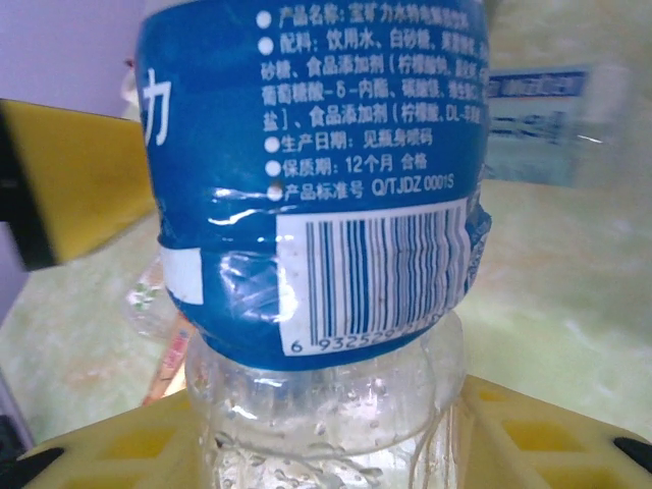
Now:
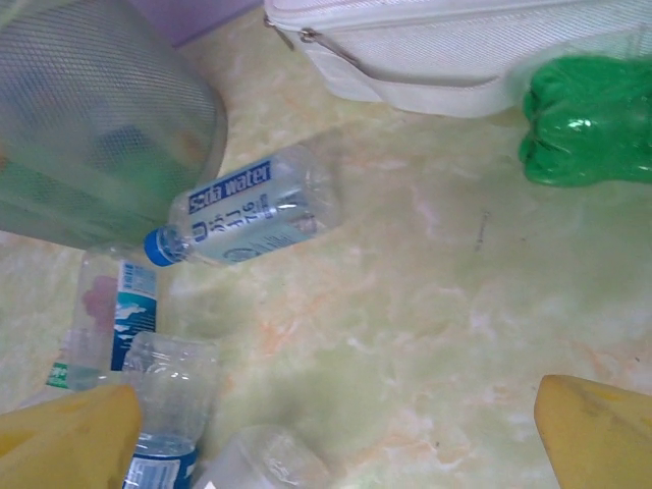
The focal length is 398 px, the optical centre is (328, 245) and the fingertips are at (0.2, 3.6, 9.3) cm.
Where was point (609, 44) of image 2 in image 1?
out of view
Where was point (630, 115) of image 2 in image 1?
out of view
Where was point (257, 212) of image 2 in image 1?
[539, 130]
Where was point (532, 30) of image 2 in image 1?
out of view
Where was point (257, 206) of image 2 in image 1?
[543, 122]
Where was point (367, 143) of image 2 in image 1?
out of view
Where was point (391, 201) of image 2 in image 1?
out of view
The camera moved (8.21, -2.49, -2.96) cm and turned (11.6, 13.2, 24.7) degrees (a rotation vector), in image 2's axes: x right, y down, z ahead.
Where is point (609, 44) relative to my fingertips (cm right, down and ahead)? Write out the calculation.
Same point in image 1: out of view, so can't triangulate
Depth by eye ≈ 18.9 cm
Right of the camera ≈ 13.5 cm
Down from the camera ≈ -9.7 cm
Offset = (right, down, depth) - fingertips = (13.5, -9.7, 18.9) - (0.2, 3.6, 9.3) = (13.3, -13.3, 9.6) cm
Would the fingertips close on that exact spot? no
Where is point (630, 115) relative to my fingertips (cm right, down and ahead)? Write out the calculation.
Same point in image 1: out of view, so can't triangulate
Depth by eye ≈ 16.9 cm
Right of the camera ≈ 13.0 cm
Down from the camera ≈ -5.6 cm
Offset = (right, down, depth) - fingertips = (13.0, -5.6, 16.9) - (0.2, 3.6, 9.3) = (12.8, -9.2, 7.6) cm
Would the fingertips close on that exact spot? no
